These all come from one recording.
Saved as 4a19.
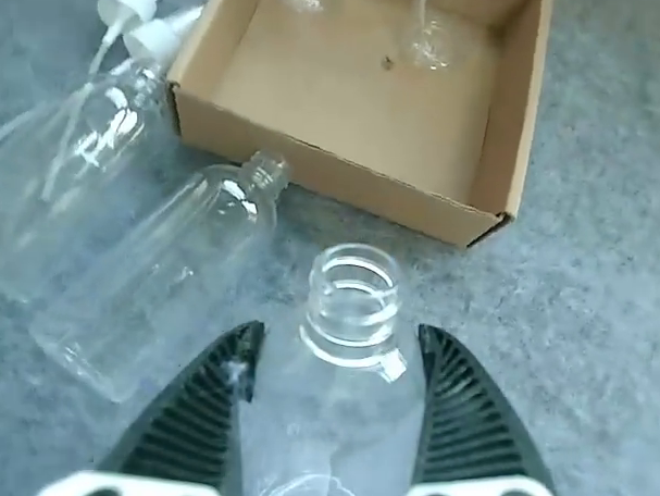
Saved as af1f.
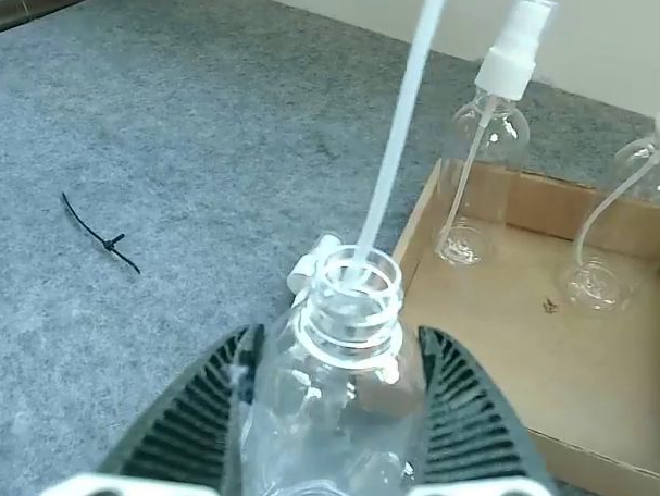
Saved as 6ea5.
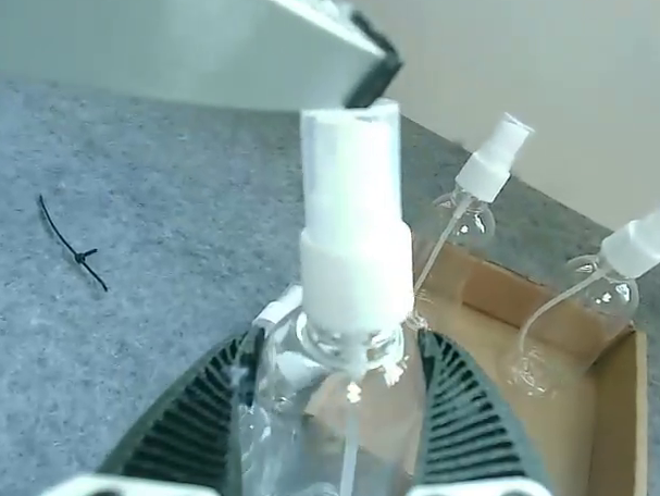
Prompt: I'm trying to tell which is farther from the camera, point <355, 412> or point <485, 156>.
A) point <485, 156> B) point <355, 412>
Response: A)

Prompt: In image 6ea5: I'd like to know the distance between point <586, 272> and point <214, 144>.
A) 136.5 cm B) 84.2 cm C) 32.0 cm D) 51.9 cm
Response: C)

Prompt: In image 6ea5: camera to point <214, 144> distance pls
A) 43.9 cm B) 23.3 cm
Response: A)

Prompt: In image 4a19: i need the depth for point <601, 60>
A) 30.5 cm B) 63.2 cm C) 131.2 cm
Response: A)

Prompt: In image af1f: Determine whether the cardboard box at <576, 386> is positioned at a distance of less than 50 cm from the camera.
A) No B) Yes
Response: B)

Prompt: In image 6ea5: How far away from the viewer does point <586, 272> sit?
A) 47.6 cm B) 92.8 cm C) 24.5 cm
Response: C)

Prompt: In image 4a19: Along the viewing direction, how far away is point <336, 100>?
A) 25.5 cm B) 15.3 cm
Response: A)

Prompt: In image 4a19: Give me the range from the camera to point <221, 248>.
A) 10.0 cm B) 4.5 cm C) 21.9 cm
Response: C)

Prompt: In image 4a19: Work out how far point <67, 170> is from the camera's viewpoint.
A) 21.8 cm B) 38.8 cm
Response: A)

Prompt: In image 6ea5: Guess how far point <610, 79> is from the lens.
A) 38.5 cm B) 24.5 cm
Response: A)

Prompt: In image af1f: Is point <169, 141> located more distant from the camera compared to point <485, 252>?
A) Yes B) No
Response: A)

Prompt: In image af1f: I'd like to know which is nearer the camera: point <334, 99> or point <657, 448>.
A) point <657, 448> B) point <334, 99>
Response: A)

